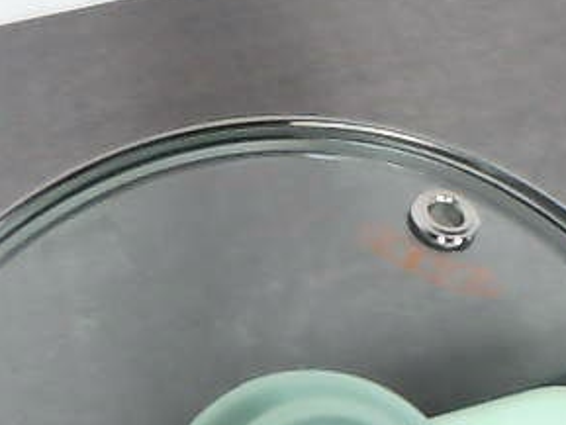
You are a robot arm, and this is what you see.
please estimate depth for the spot at pixel (482,20)
(in cm) No need to be exact. Don't use digits.
Answer:
Fifty-four centimetres
Between the spot at pixel (482,20) and the spot at pixel (53,6), what's the distance (cm)? No need to be exact. Don't use digits.
Answer:
Twenty-six centimetres
Does the camera see the spot at pixel (194,187) from a shorter distance than the spot at pixel (388,73)?
Answer:
Yes
Give the range difference of the spot at pixel (237,30) relative to the spot at pixel (345,394). (in cm) No need to be exact. Don't use digits.
Answer:
Forty-three centimetres
What distance is there between the spot at pixel (194,187) and the spot at pixel (237,30) (cm)? No need to be exact. Don't use digits.
Answer:
Thirty-nine centimetres
How far is the spot at pixel (322,28) from where the picture was taken (cm)? No need to be exact. Don't use digits.
Answer:
Fifty-four centimetres
Compute the depth of the spot at pixel (53,6) in camera coordinates. (in cm) No need to be exact. Don't use digits.
Answer:
Fifty-five centimetres
